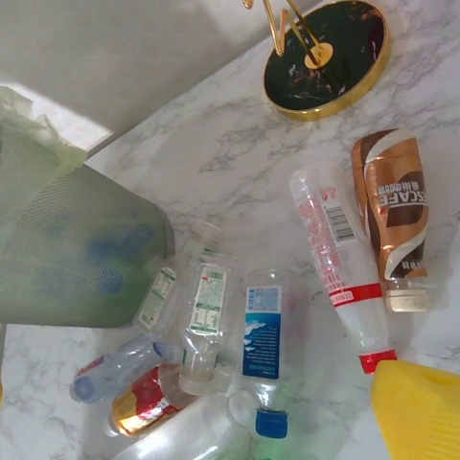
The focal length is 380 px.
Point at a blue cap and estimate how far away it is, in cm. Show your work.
Location: (272, 422)
Opposite edges: (256, 422), (287, 425)
Size in the image = sqrt((287 - 256)^2 + (425 - 422)^2) = 31 px
Physical size: about 2.9 cm
Depth = focal length * physical size / size in the image = 380 * 2.9 / 31 = 35.5 cm
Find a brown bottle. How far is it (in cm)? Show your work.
Location: (387, 167)
Opposite edges: (381, 131), (409, 311)
Size in the image = sqrt((409 - 381)^2 + (311 - 131)^2) = 182 px
Physical size: about 16.2 cm
Depth = focal length * physical size / size in the image = 380 * 16.2 / 182 = 33.8 cm
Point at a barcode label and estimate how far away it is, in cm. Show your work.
Location: (342, 232)
Opposite edges: (334, 207), (345, 241)
Size in the image = sqrt((345 - 334)^2 + (241 - 207)^2) = 36 px
Physical size: about 3.4 cm
Depth = focal length * physical size / size in the image = 380 * 3.4 / 36 = 35.9 cm
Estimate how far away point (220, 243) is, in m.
0.51
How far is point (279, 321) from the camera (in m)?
0.37
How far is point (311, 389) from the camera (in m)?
0.38
